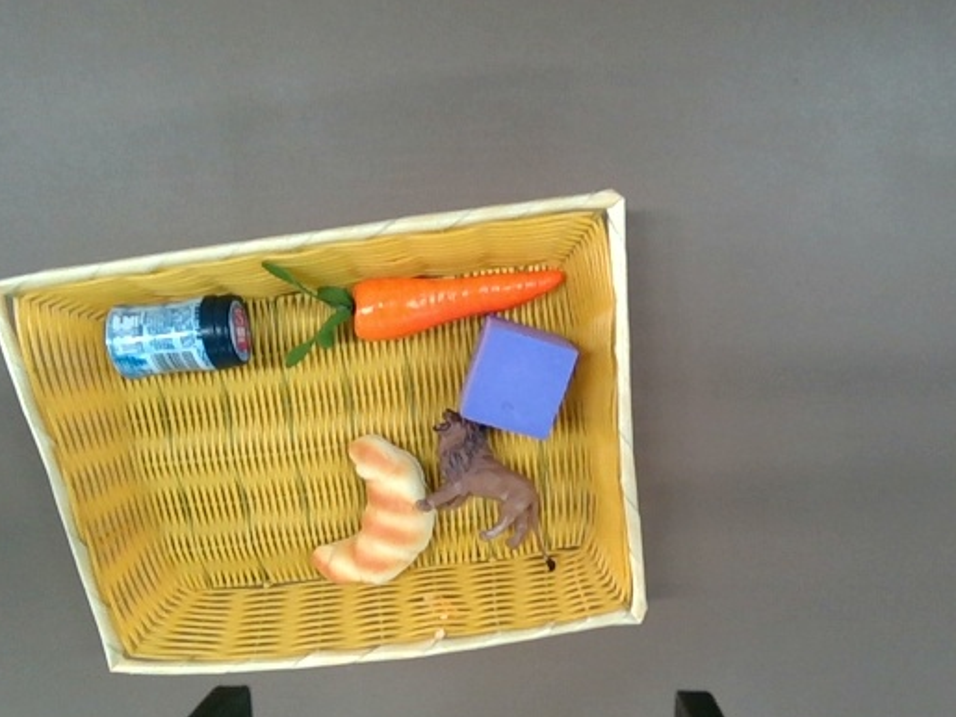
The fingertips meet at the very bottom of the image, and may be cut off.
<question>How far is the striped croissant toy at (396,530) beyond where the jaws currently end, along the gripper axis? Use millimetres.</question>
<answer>347 millimetres</answer>
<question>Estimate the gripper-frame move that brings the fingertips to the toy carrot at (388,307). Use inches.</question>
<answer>left by 2.8 inches, up by 4.4 inches, forward by 12.5 inches</answer>
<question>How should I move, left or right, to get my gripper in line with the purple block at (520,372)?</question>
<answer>right</answer>
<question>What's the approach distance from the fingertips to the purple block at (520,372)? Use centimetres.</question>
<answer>30.2 centimetres</answer>
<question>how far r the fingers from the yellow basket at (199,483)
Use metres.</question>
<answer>0.433 metres</answer>
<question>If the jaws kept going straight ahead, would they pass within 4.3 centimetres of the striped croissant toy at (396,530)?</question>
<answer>no</answer>
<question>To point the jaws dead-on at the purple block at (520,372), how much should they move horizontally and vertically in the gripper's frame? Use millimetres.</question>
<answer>right by 15 millimetres, up by 71 millimetres</answer>
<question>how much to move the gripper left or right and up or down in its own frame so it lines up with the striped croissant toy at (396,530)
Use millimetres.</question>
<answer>left by 73 millimetres, down by 41 millimetres</answer>
